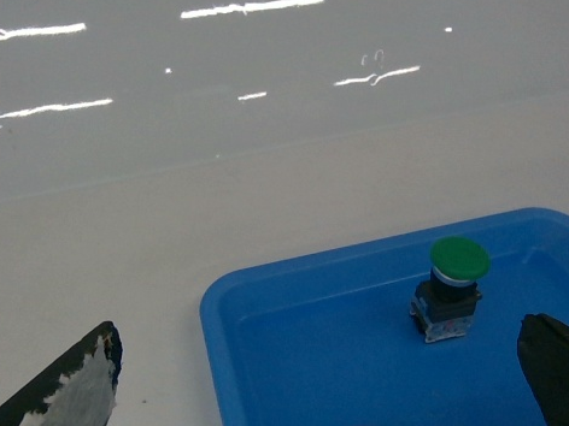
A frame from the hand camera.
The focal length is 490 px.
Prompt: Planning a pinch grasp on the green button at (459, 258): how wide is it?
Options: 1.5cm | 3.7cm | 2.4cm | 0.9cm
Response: 3.7cm

